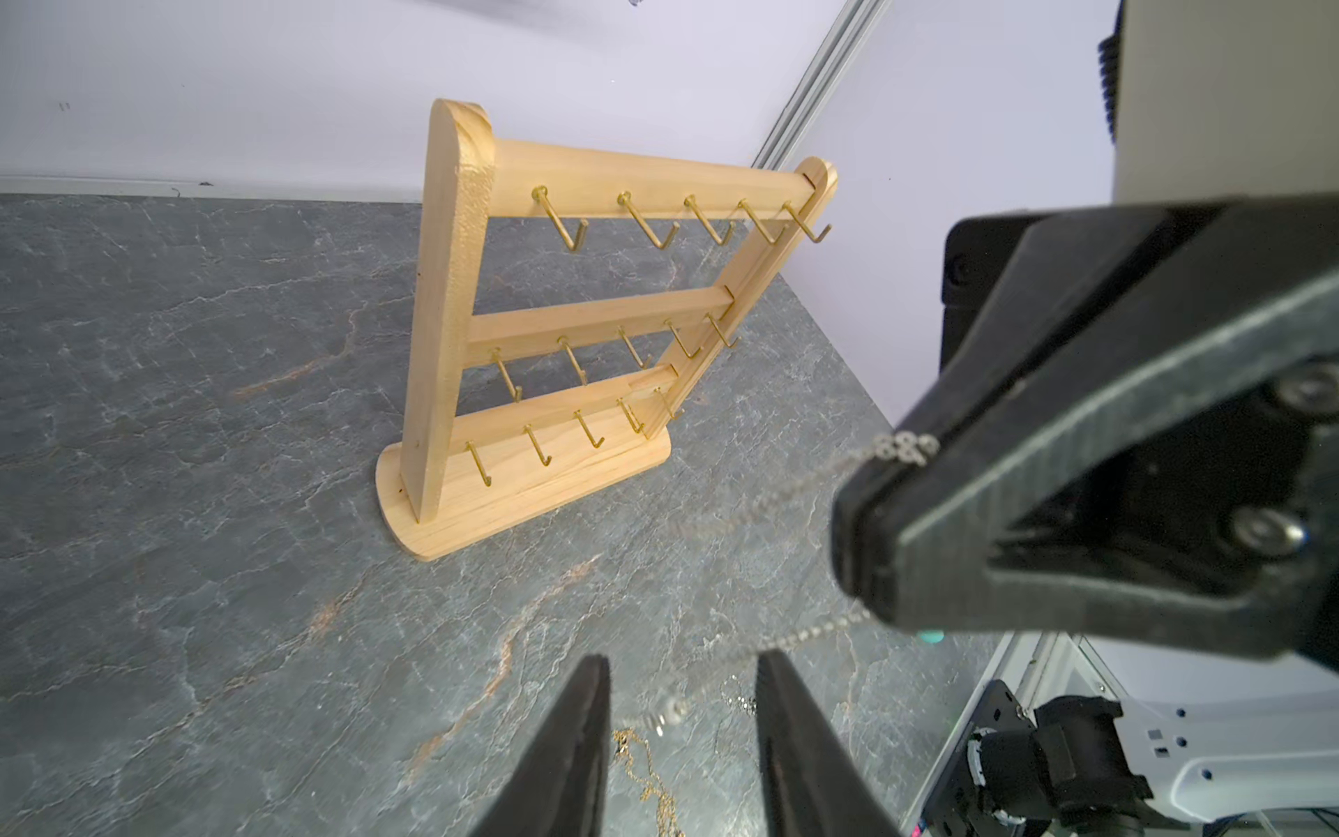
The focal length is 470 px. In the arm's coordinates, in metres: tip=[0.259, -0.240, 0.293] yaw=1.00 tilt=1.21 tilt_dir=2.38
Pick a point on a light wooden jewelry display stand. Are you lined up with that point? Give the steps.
Light wooden jewelry display stand: pixel (445, 303)
Where the gripper would land if lowered straight down: (675, 678)
Offset right in the image ≈ -0.076 m
Offset up in the image ≈ 0.131 m
Image right, in the arm's axes = (cos(yaw), sin(yaw)) = (cos(1.00), sin(1.00)) = (0.540, 0.841)
Image up, in the arm's axes = (-sin(yaw), cos(yaw)) = (-0.841, 0.540)
Move = offset right · image right + offset up · image up = -0.076 · (0.540, 0.841) + 0.131 · (-0.841, 0.540) = (-0.151, 0.007) m
New position = tip + move = (0.259, -0.240) + (-0.151, 0.007) = (0.108, -0.233) m
Length of the move = √((-0.151)² + 0.007²) = 0.151 m
Lined up (within 0.02 m)? 0.151 ≥ 0.02, so no
